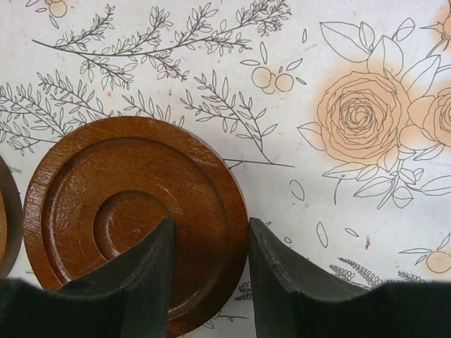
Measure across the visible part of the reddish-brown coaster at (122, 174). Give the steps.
Real size ≈ 10.5 cm
Opposite edges: (33, 176), (245, 261)
Size in the image = √((245 - 33)² + (261 - 176)²) = 228 px
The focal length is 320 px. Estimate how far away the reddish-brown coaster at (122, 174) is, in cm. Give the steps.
Distance = focal length · real size / size in the image = 320 · 10.5 / 228 = 14.7 cm
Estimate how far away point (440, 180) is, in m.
0.14
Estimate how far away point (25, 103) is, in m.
0.16
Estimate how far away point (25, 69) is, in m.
0.15
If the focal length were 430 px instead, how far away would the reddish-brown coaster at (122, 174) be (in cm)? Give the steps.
Distance = focal length · real size / size in the image = 430 · 10.5 / 228 = 19.8 cm
